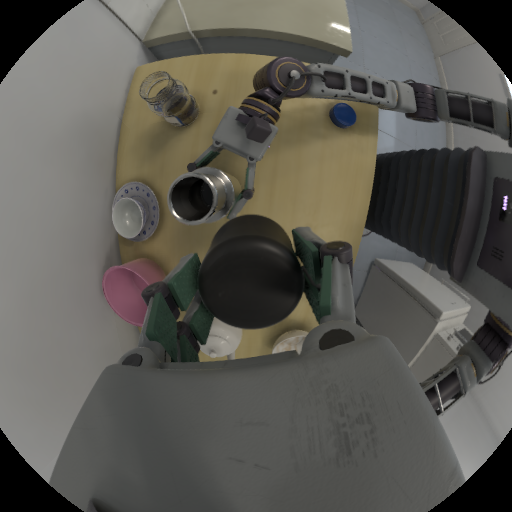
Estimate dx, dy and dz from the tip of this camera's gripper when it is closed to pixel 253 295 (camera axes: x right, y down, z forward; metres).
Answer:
(0.002, 0.007, -0.018)

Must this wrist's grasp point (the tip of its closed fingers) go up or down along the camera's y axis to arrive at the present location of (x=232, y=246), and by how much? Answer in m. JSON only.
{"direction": "up", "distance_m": 0.022}

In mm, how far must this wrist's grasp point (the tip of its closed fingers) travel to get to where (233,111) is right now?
236

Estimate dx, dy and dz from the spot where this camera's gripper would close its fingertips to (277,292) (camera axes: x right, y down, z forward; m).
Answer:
(0.016, 0.005, -0.018)

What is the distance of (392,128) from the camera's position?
978mm

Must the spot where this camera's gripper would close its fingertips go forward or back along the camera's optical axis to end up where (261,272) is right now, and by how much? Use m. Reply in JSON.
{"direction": "back", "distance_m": 0.023}

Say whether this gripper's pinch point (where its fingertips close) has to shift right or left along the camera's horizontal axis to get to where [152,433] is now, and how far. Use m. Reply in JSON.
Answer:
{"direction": "left", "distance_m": 0.016}

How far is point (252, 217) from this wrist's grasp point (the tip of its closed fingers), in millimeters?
52

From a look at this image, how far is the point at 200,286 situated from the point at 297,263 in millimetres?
60

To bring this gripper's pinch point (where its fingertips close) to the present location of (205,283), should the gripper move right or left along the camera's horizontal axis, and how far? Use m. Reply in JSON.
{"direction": "left", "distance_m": 0.027}

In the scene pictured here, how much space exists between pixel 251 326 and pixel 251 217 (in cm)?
8.4

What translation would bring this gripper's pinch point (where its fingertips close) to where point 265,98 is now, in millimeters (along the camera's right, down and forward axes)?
(17, -237, 66)

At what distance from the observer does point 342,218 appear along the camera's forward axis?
435mm

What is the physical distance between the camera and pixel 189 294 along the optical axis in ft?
0.354

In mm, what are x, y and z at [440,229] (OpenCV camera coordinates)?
(396, -57, 255)

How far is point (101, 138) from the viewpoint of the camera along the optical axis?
11.03 inches

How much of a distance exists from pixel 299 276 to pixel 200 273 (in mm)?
59

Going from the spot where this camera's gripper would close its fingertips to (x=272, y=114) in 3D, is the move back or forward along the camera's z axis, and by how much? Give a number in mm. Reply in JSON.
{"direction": "forward", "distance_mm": 82}

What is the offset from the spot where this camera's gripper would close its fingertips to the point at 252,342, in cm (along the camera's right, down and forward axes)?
(-0.8, 27.7, 45.6)

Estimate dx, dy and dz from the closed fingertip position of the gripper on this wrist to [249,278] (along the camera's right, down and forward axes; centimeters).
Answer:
(0.0, -0.4, -2.2)
